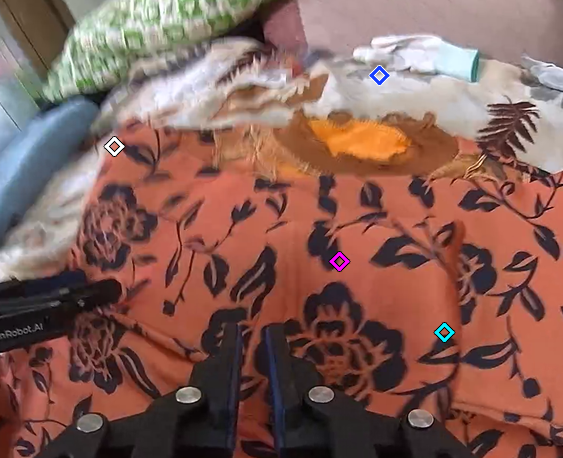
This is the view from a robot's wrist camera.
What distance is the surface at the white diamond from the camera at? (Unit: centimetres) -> About 26.9 cm.
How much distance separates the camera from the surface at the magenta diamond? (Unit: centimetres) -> 17.2 cm, roughly.
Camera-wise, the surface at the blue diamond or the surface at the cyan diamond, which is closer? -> The surface at the cyan diamond is nearer.
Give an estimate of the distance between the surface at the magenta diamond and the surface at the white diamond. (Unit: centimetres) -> Just about 23.2 cm.
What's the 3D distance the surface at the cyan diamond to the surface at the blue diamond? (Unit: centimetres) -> It's about 34.7 cm.
